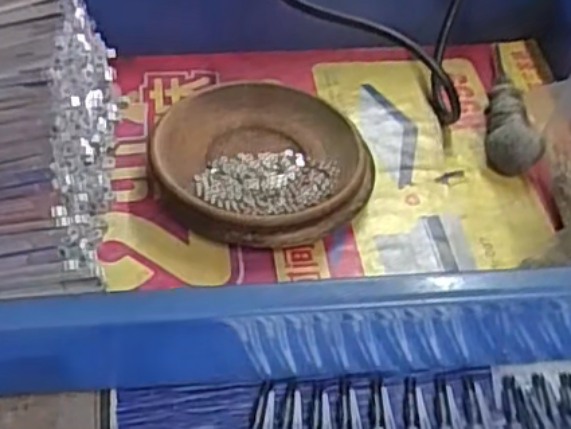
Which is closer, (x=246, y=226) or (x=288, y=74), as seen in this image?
(x=246, y=226)

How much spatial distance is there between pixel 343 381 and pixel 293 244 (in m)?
0.077

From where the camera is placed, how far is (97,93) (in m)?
0.401

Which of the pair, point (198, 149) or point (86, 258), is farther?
point (198, 149)

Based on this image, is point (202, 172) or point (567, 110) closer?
point (202, 172)

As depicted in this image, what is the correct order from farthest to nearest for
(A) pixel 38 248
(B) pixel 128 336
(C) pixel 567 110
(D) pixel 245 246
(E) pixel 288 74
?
1. (E) pixel 288 74
2. (C) pixel 567 110
3. (D) pixel 245 246
4. (A) pixel 38 248
5. (B) pixel 128 336

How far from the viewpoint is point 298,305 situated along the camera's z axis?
28.8 cm

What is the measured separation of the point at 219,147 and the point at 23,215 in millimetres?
122

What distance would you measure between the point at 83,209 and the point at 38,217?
0.024 m

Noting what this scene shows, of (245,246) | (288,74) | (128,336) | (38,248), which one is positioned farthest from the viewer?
(288,74)

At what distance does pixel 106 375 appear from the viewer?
0.328 meters

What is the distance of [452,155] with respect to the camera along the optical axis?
459 millimetres

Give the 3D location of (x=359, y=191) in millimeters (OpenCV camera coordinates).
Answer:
(39, -12, 406)

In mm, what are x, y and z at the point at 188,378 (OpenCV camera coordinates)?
(-43, 73, 335)

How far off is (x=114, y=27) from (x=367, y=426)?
0.318 m

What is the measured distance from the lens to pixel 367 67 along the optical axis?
20.20 inches

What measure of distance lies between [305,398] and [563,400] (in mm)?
117

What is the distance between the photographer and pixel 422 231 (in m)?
0.416

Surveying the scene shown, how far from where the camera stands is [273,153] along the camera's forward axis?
426mm

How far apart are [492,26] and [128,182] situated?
10.52 inches

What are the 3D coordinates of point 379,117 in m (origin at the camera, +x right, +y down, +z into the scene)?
(0.058, -0.060, 0.481)

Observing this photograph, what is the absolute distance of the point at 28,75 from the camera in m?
0.375

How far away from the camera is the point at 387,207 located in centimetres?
42.7
